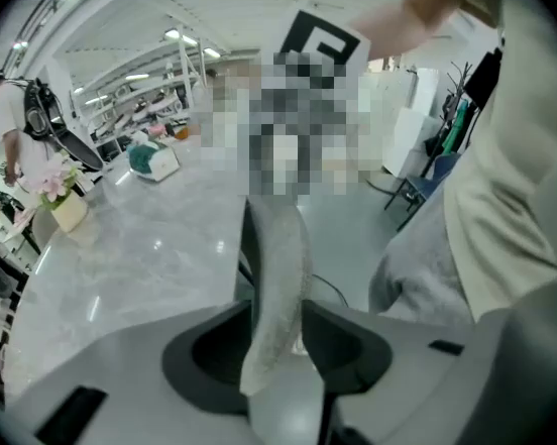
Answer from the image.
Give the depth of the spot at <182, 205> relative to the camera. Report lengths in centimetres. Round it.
That's 27 cm.
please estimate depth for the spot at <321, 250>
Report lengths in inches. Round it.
Around 42 in.
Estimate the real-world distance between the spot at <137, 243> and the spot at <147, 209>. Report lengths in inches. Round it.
roughly 4 in
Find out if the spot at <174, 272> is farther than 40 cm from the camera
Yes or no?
no
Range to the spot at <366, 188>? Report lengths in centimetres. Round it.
The spot at <366, 188> sits about 167 cm away.
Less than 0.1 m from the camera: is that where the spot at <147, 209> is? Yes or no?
no
